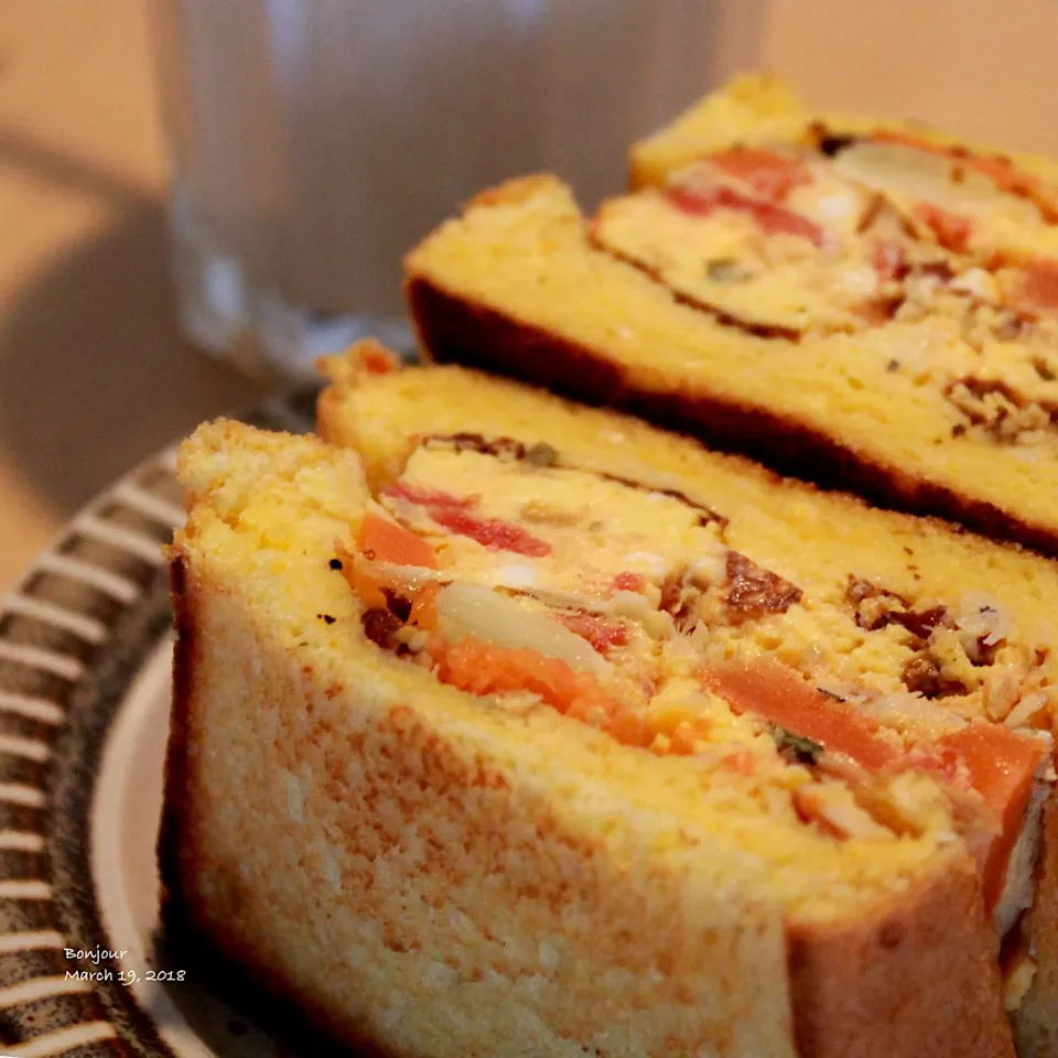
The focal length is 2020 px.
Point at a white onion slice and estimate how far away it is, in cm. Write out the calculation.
Pixel: (511, 627)
Edges: (436, 598), (611, 667)
Size in pixels = √((611 − 436)² + (667 − 598)²) = 188 px
Physical size ≈ 2.1 cm
Distance = focal length × physical size ÷ size in pixels = 2020 × 2.1 ÷ 188 = 22.6 cm
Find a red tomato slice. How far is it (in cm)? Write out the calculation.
Pixel: (799, 710)
Edges: (700, 670), (898, 756)
Size in pixels = √((898 − 700)² + (756 − 670)²) = 216 px
Physical size ≈ 2.5 cm
Distance = focal length × physical size ÷ size in pixels = 2020 × 2.5 ÷ 216 = 23.4 cm
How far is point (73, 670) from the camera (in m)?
0.282
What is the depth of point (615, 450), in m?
0.268
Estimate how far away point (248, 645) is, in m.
0.234
